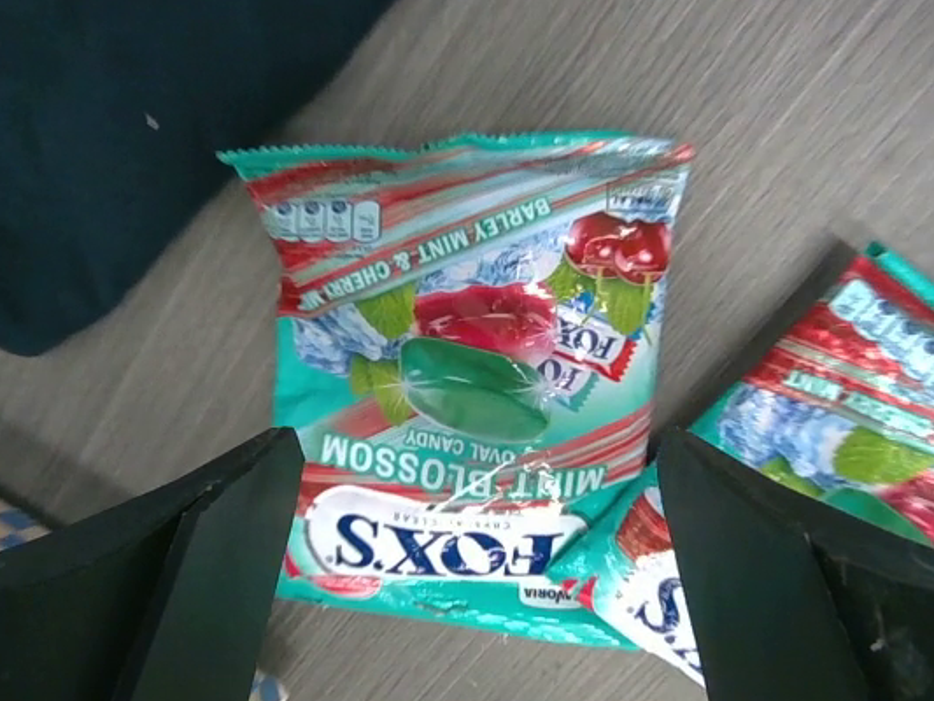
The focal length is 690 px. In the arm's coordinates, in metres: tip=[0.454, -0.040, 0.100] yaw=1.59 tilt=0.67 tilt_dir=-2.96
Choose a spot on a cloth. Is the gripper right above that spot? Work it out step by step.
Cloth: at (111, 93)
Going straight down, the gripper lands at: (506, 378)
Gap right in the picture ≈ -0.115 m
Gap up in the picture ≈ 0.084 m
Picture right, in the arm's axes = (cos(yaw), sin(yaw)) = (cos(1.59), sin(1.59)) = (-0.019, 1.000)
Picture up, in the arm's axes = (-sin(yaw), cos(yaw)) = (-1.000, -0.019)
Move = gap right · picture right + gap up · picture up = -0.115 · (-0.019, 1.000) + 0.084 · (-1.000, -0.019) = (-0.082, -0.117) m
Target = tip + move = (0.454, -0.040) + (-0.082, -0.117) = (0.372, -0.157) m
Distance to move = √((-0.082)² + (-0.117)²) = 0.143 m
Lined up (within 0.02 m)? 0.143 ≥ 0.02, so no
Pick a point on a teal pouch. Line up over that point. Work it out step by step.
Teal pouch: at (461, 444)
Going straight down, the gripper lands at: (506, 378)
Gap right in the picture ≈ -0.013 m
Gap up in the picture ≈ -0.022 m
Picture right, in the arm's axes = (cos(yaw), sin(yaw)) = (cos(1.59), sin(1.59)) = (-0.019, 1.000)
Picture up, in the arm's axes = (-sin(yaw), cos(yaw)) = (-1.000, -0.019)
Move = gap right · picture right + gap up · picture up = -0.013 · (-0.019, 1.000) + (-0.022) · (-1.000, -0.019) = (0.022, -0.013) m
Target = tip + move = (0.454, -0.040) + (0.022, -0.013) = (0.476, -0.053) m
Distance to move = √(0.022² + (-0.013)²) = 0.026 m
Lined up before the move (within 0.02 m)? 0.026 ≥ 0.02, so no
